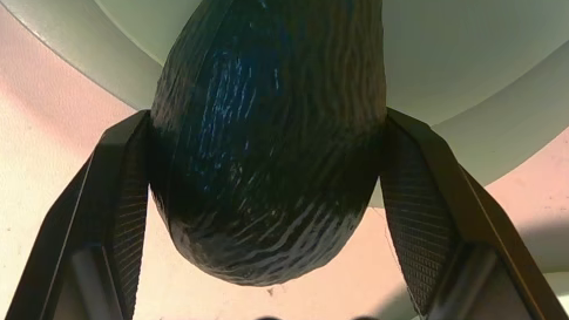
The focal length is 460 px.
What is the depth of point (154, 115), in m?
0.115
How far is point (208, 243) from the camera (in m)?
0.105
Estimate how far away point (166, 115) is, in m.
0.107
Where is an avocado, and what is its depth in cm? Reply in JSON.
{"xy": [270, 104], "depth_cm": 9.5}
